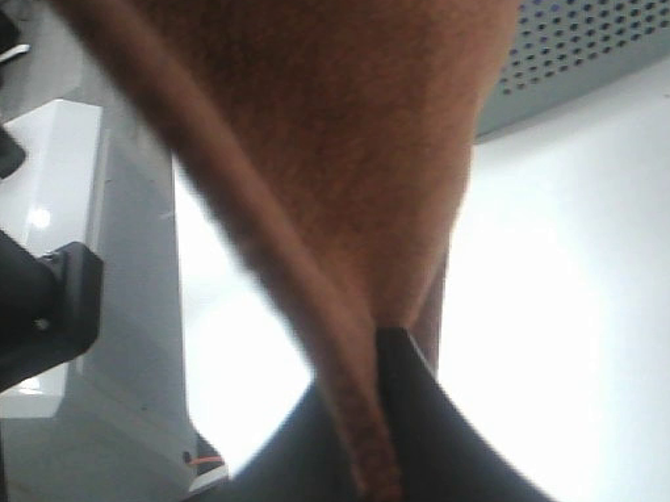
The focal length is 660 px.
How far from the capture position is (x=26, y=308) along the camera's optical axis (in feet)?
1.56

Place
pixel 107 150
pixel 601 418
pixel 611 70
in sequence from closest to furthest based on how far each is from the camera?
1. pixel 601 418
2. pixel 611 70
3. pixel 107 150

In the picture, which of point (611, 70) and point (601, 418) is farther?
point (611, 70)

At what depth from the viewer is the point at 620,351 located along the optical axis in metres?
0.35

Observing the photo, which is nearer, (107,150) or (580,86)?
(580,86)

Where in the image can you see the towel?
(342, 116)

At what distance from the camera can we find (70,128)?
1279 mm

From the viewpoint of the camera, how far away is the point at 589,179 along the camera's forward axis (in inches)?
15.81

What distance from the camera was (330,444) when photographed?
82mm

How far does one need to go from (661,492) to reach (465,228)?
17.7cm

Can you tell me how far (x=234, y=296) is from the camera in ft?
1.54

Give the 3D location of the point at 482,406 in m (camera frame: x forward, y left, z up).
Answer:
(0.356, -0.079, -0.083)

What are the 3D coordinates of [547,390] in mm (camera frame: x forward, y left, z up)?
(349, -112, -74)

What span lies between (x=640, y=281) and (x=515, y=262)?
0.07 m

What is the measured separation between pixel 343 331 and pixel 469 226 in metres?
0.32

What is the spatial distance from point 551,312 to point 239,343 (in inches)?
8.03

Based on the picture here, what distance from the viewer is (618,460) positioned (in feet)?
1.06

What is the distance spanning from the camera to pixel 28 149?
127.5cm
